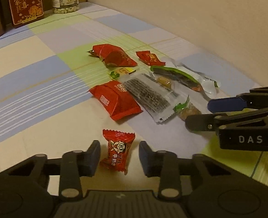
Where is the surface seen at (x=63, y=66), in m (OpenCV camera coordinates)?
(-0.122, -0.073, 0.273)

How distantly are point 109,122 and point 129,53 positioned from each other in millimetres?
174

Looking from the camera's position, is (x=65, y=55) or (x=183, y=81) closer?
(x=183, y=81)

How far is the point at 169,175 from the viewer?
0.076 m

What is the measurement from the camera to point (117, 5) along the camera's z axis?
0.514m

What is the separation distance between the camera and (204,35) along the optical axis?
368 millimetres

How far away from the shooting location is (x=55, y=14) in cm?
47.6

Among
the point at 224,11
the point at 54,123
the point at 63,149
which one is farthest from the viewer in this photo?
the point at 224,11

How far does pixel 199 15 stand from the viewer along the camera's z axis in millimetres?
348

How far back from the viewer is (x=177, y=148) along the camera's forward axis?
0.189 metres

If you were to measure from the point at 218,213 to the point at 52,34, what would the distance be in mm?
447

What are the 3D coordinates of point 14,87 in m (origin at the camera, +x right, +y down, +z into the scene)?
(-0.191, -0.033, 0.225)

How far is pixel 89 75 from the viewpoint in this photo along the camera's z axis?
26.2 cm

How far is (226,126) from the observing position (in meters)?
0.129

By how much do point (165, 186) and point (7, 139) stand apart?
0.194 metres

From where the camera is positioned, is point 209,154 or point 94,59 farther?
point 94,59

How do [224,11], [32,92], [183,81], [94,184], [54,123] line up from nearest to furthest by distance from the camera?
1. [94,184]
2. [54,123]
3. [32,92]
4. [183,81]
5. [224,11]

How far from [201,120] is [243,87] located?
0.196 metres

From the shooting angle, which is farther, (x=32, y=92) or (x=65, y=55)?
(x=65, y=55)

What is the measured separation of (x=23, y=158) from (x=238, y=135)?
0.693 feet

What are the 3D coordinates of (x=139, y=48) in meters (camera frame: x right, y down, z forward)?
(0.013, -0.127, 0.342)

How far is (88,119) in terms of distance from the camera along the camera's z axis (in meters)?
0.204

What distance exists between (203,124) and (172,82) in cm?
11.1
